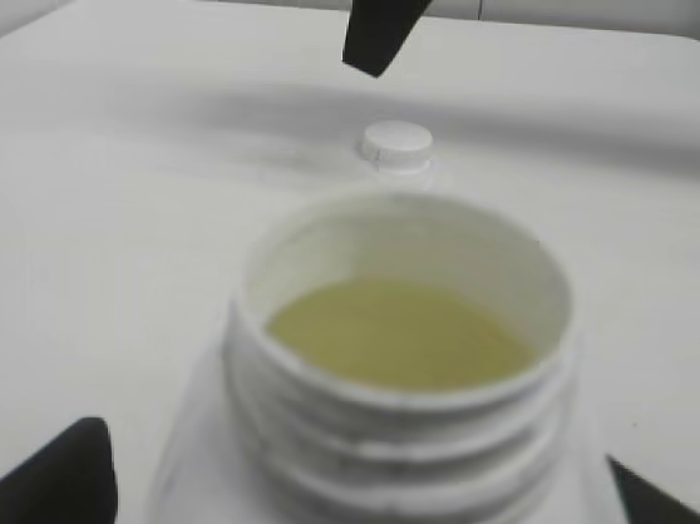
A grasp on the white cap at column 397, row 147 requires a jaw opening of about 0.038m.
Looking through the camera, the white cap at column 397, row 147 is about 0.331m away.
